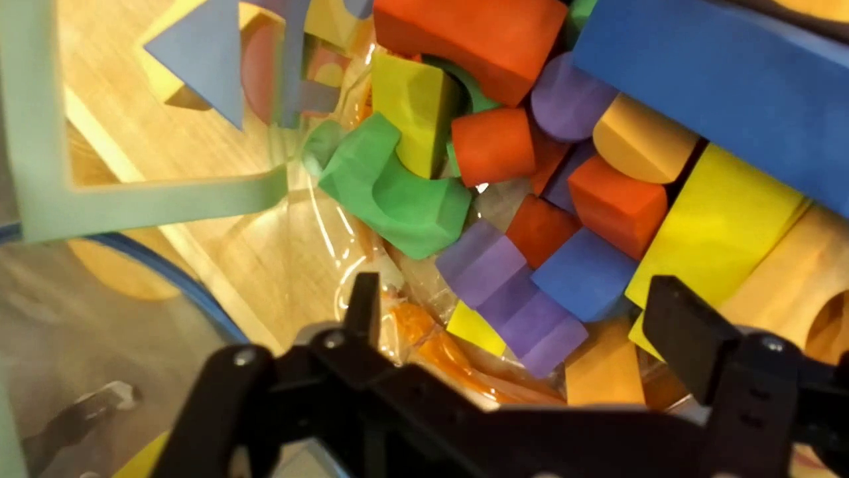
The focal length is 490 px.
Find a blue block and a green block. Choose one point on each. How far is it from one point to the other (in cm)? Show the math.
Blue block: at (585, 274), depth ≈ 22.7 cm
Green block: at (411, 206), depth ≈ 26.7 cm
Offset across the image ≈ 8.9 cm
Depth offset = 26.7 - 22.7 = 4.0 cm
Distance = sqrt(offset across the image^2 + depth offset^2) = sqrt(8.9^2 + 4.0^2) = 9.8 cm
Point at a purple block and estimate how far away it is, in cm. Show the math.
Location: (481, 259)
Opposite edges: (450, 287), (507, 238)
Apparent size = sqrt((507 - 450)^2 + (287 - 238)^2) = 75 px
True size ≈ 3.6 cm
Distance from the camera = focal length * true size / apparent size = 490 * 3.6 / 75 = 23.5 cm
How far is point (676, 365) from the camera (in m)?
0.14
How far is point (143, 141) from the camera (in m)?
0.35
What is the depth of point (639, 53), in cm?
16.9
